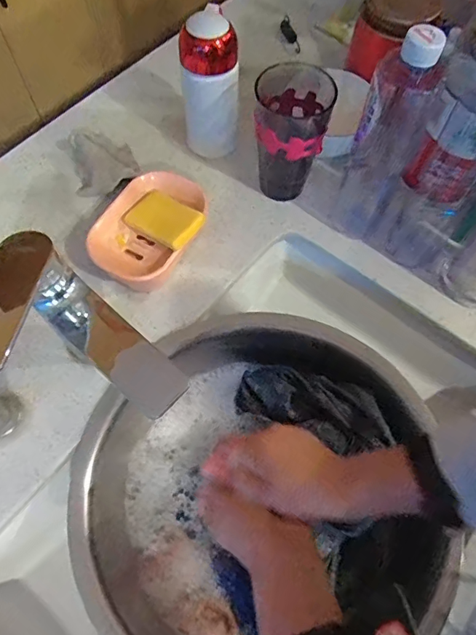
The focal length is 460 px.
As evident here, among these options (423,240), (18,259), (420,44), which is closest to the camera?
(18,259)

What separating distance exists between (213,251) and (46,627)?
0.431m

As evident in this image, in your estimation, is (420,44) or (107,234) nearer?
(420,44)

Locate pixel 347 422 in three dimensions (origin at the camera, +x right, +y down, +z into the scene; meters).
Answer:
(0.114, 0.110, 0.478)

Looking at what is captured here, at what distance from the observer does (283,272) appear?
0.615 metres

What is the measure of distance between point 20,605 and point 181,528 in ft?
0.574

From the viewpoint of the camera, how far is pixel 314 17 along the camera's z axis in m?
0.753

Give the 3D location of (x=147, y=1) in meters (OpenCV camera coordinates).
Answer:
(-0.330, -1.157, 1.678)

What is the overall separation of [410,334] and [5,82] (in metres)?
1.456

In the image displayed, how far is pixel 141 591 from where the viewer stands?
0.449 meters

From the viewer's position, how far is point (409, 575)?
38.7cm

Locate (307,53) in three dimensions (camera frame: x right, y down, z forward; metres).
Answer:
(0.107, -0.409, 0.709)

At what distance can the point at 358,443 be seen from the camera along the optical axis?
469mm

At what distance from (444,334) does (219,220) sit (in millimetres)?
297

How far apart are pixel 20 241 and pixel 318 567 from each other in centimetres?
32.1

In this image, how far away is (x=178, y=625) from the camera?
436mm

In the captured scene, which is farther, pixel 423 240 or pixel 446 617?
pixel 423 240

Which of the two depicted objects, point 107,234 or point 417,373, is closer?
point 107,234

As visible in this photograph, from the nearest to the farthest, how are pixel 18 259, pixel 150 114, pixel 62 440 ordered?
pixel 18 259 → pixel 62 440 → pixel 150 114

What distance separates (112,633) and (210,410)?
23.4cm

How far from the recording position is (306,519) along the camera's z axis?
347 mm

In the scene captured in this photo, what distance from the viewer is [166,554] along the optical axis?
1.553 ft

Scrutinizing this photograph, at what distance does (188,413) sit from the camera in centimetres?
53.9
